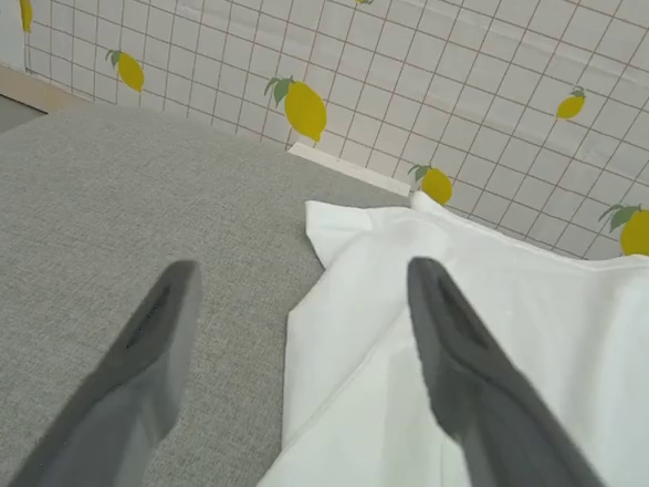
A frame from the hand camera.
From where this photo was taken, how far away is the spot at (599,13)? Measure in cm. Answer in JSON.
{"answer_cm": 78}
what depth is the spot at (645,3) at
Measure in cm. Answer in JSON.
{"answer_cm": 76}
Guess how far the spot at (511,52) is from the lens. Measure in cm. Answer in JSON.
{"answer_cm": 83}
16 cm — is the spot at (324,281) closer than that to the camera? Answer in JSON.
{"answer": false}
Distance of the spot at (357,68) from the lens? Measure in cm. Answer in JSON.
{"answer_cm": 90}
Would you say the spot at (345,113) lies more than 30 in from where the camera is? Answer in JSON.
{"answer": true}
